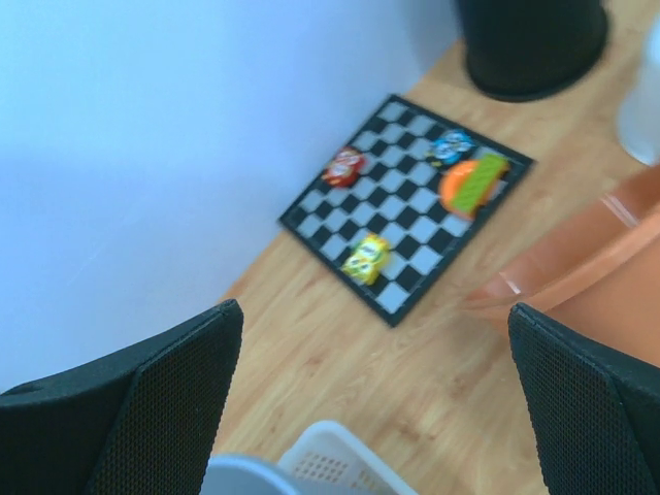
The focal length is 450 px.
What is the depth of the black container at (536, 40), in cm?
69.0
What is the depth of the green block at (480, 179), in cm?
65.8
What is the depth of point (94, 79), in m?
0.515
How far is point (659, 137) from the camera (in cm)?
57.1
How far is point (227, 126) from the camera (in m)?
0.651
